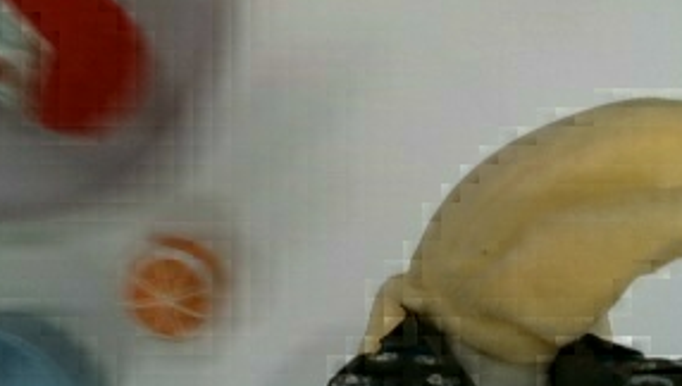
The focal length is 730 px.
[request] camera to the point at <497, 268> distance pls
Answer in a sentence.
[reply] The depth is 14.8cm.
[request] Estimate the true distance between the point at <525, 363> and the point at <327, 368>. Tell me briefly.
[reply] About 23.8cm, straight-line.
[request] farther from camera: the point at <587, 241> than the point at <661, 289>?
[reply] No
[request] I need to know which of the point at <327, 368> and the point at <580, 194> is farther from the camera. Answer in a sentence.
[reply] The farther one is the point at <327, 368>.
